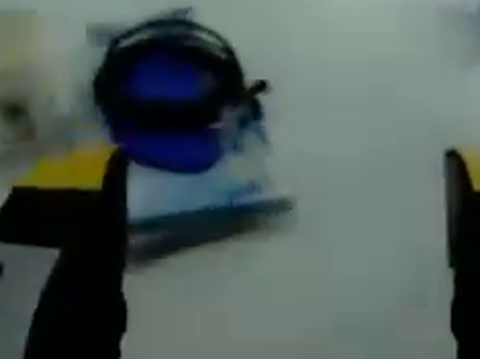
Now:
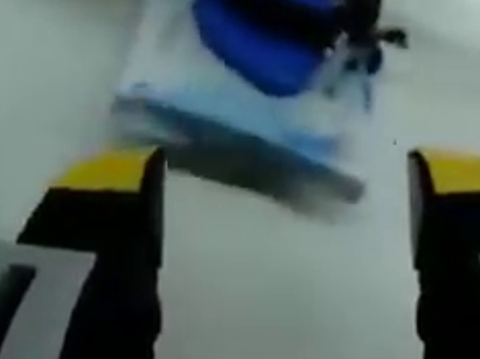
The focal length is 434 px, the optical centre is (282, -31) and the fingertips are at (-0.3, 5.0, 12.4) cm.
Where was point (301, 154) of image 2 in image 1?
[236, 203]
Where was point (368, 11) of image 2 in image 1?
[234, 81]
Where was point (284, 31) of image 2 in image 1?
[183, 126]
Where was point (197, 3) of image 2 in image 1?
[113, 136]
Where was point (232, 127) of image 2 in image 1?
[178, 212]
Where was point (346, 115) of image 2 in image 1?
[254, 158]
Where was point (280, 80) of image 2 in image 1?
[199, 159]
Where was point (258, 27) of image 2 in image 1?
[164, 131]
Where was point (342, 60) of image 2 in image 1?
[234, 120]
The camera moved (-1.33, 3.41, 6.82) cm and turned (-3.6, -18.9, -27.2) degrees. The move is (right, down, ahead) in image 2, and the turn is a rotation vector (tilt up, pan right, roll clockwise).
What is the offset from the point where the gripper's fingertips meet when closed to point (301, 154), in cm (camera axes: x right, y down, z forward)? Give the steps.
In image 1: (236, 203)
Lens distortion: too large to triangulate
Estimated depth ≈ 15.4 cm
Right of the camera ≈ 0.7 cm
Down from the camera ≈ 7.0 cm
From the fingertips = (right, down, depth) − fingertips = (0.7, 7.0, 15.4) − (-0.3, 5.0, 12.4) = (1.0, 2.0, 3.0) cm
Between the fingers? no
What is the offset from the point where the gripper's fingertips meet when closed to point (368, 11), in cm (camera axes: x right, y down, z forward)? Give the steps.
In image 1: (234, 81)
Lens distortion: too large to triangulate
Estimated depth ≈ 23.5 cm
Right of the camera = (x − centre x) × depth ÷ focal length = (368 − 282) × 23.5 ÷ 434 = 4.7 cm
Down from the camera = (y − centre y) × depth ÷ focal length = (11 − (-31)) × 23.5 ÷ 434 = 2.3 cm
From the fingertips = (right, down, depth) − fingertips = (4.7, 2.3, 23.5) − (-0.3, 5.0, 12.4) = (5.0, -2.7, 11.1) cm
Between the fingers? no
